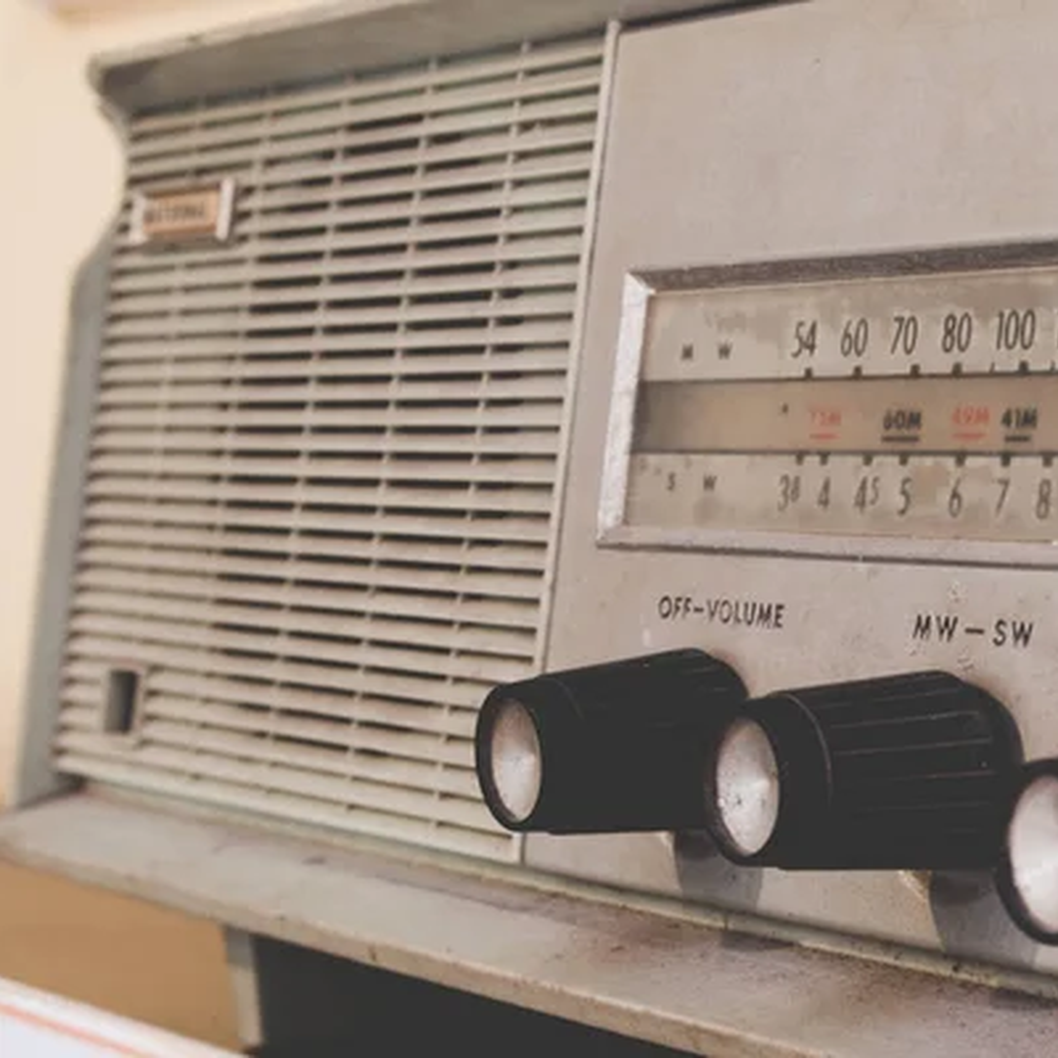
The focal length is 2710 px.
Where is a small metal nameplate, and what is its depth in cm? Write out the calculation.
Position in the image: (183, 215)
Opposite edges: (130, 226), (231, 207)
Size in the image = √((231 − 130)² + (226 − 207)²) = 103 px
Real size ≈ 1.5 cm
Distance = focal length × real size ÷ size in the image = 2710 × 1.5 ÷ 103 = 39.5 cm
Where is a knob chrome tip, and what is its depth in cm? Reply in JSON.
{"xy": [1054, 855], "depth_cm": 25.5}
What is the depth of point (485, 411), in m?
0.350
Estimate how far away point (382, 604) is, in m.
0.357
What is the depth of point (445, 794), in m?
0.346
